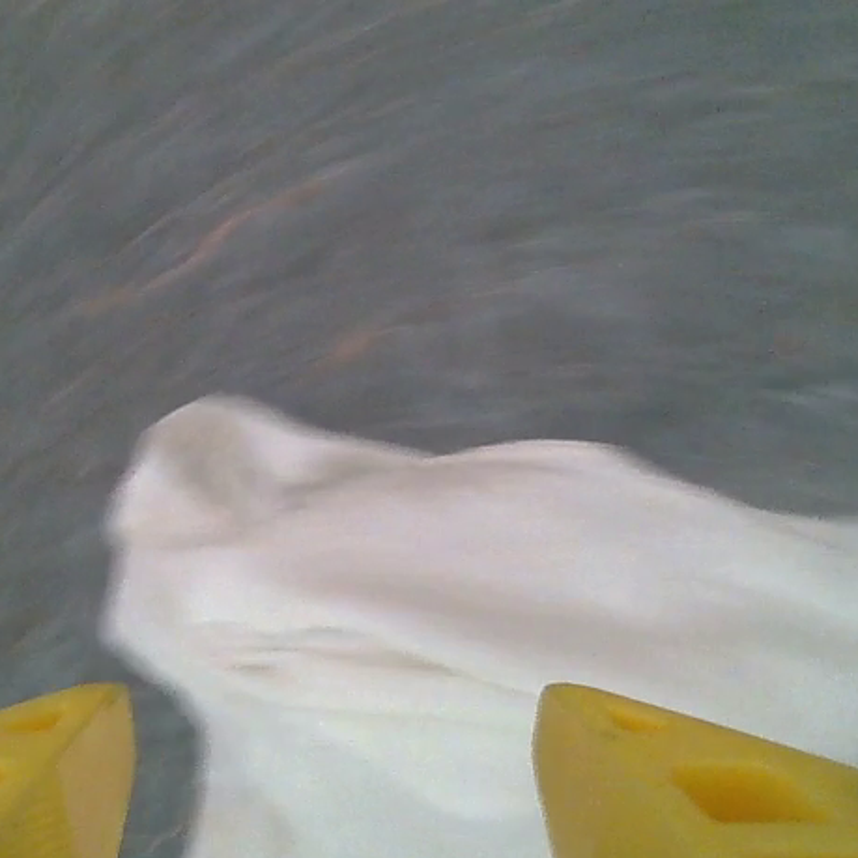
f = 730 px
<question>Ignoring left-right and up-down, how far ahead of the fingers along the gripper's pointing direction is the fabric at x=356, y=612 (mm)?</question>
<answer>114 mm</answer>
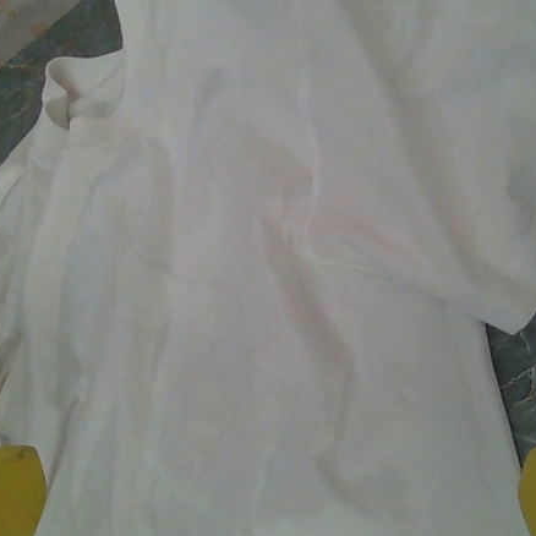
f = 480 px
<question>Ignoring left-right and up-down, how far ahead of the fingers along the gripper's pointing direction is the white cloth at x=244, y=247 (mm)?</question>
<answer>213 mm</answer>
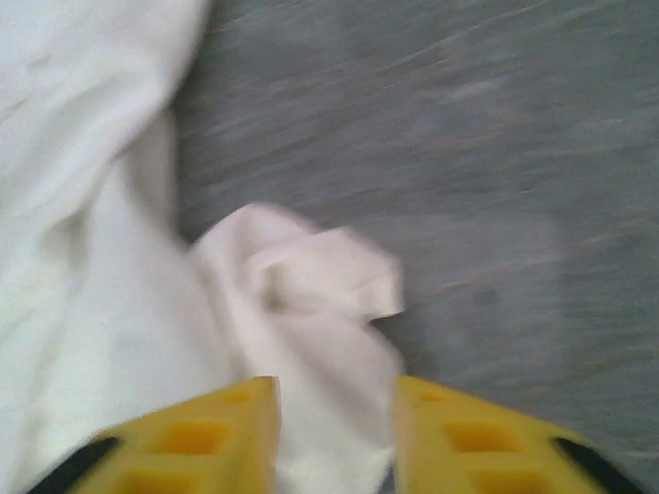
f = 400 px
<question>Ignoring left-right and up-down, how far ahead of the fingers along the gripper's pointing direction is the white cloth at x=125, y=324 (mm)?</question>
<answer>54 mm</answer>
